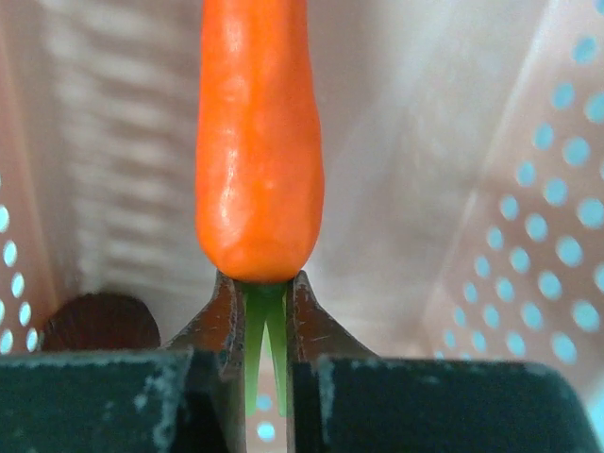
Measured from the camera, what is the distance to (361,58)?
0.487 ft

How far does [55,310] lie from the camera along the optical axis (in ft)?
0.544

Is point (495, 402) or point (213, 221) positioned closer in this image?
point (495, 402)

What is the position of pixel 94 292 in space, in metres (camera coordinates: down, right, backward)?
(0.030, -0.093, -0.175)

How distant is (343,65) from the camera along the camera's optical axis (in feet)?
0.487

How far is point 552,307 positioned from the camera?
16.4 cm

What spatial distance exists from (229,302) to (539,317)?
13.3 centimetres

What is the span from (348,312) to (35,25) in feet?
0.587

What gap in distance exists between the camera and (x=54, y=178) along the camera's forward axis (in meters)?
0.149

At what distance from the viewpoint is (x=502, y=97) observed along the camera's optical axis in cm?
16.7

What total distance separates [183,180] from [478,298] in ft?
0.487

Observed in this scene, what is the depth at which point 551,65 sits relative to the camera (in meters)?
0.162

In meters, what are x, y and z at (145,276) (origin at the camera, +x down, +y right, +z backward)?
(0.022, -0.071, -0.178)

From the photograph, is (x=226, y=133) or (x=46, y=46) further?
(x=46, y=46)

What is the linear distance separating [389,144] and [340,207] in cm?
3.3

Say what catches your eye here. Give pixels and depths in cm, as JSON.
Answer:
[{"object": "glossy orange-red toy chili", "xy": [259, 142], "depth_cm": 10.4}]

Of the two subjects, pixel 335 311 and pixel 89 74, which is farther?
pixel 335 311

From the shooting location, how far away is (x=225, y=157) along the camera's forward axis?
0.348 feet
